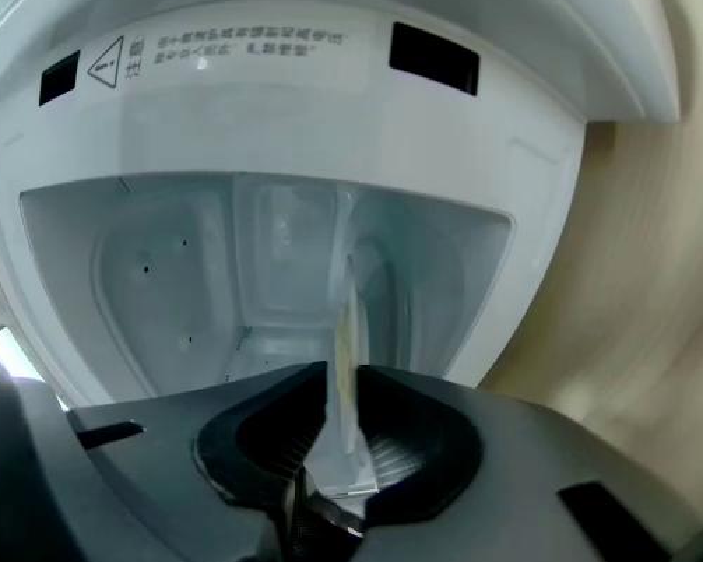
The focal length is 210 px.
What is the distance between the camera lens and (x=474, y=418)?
2.19 inches

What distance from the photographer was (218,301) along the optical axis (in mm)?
266

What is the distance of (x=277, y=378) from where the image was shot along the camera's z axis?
88mm

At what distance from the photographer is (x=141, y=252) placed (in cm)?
13.4

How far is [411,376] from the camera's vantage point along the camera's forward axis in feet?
0.31

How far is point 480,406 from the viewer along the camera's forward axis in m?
0.06

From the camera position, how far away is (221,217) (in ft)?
0.79

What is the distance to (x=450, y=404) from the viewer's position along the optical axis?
2.58 inches

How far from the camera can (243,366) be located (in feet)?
1.00
